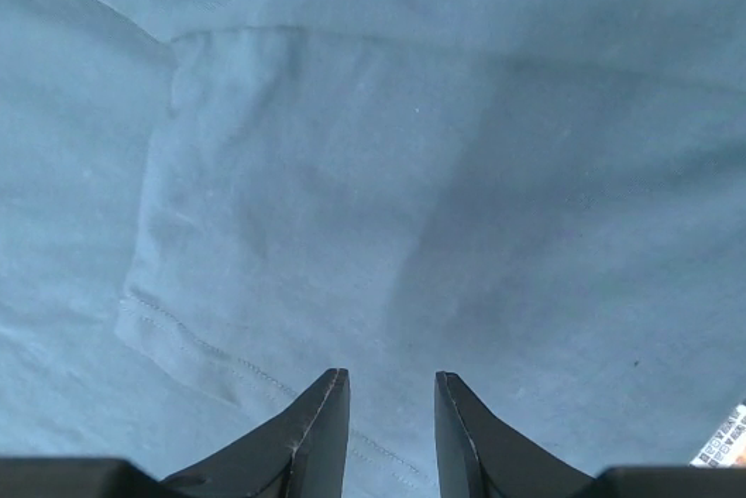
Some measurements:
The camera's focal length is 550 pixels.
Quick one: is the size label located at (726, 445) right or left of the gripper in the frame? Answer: right
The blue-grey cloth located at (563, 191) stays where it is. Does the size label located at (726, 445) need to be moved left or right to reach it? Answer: left
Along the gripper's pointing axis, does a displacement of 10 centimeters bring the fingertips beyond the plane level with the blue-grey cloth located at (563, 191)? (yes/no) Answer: yes
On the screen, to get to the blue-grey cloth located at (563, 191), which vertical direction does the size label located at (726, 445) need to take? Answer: up
